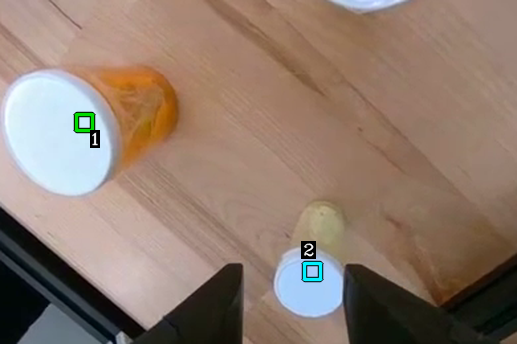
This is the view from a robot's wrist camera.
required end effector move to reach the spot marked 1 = 6.9 centimeters left / 3.3 centimeters up / 4.7 centimeters forward
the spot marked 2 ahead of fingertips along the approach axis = 3.8 centimeters
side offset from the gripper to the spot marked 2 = 0.8 centimeters right
